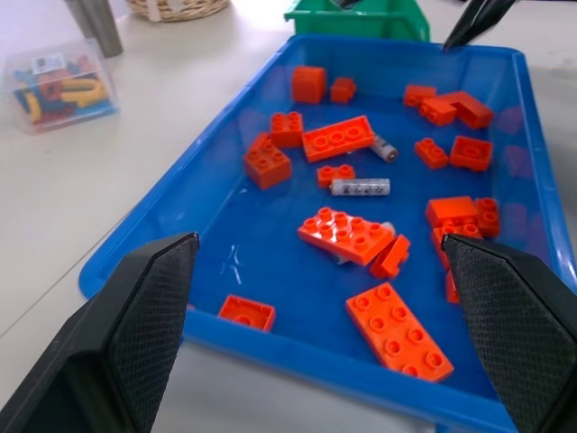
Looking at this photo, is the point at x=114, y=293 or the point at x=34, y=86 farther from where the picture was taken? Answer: The point at x=34, y=86.
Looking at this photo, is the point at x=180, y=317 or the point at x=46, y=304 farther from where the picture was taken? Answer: The point at x=46, y=304.
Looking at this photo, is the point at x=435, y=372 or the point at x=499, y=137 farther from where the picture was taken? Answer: The point at x=499, y=137.
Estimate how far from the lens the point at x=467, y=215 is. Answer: 24.6 cm.
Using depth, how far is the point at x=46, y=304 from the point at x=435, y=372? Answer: 24.4 cm.
